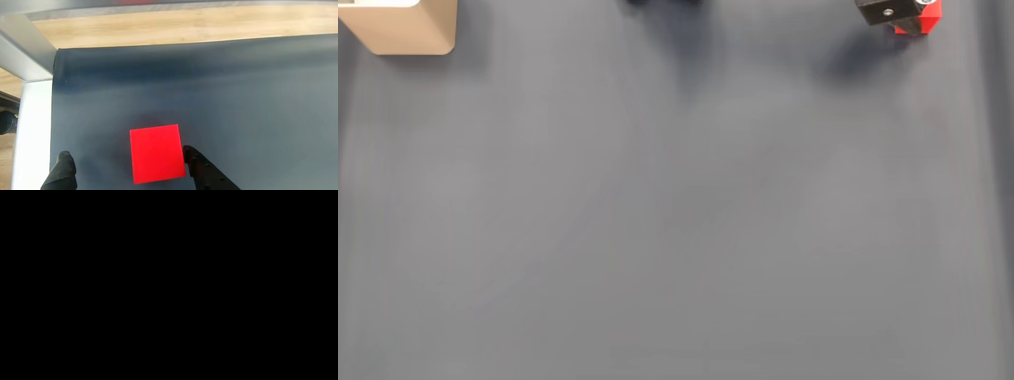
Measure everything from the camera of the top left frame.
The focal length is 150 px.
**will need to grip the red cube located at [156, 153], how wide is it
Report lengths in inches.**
Close to 1.2 inches.

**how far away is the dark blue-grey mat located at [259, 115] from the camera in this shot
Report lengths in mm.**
Around 130 millimetres.

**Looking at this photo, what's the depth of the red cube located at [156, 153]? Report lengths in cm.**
8.8 centimetres or so.

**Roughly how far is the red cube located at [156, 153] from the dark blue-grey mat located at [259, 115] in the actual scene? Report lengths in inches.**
Best guess: 3.9 inches.

